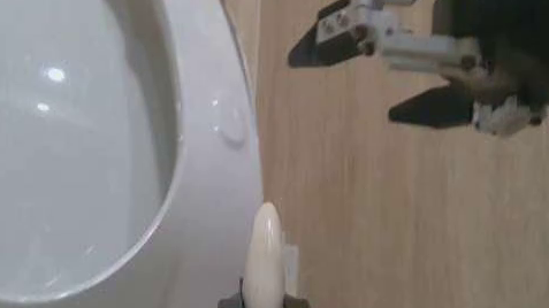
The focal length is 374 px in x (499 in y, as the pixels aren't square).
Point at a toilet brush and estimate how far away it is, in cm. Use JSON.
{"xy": [265, 258], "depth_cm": 19.1}
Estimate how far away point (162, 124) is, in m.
0.348
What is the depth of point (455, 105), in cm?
25.5
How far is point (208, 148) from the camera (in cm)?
31.8
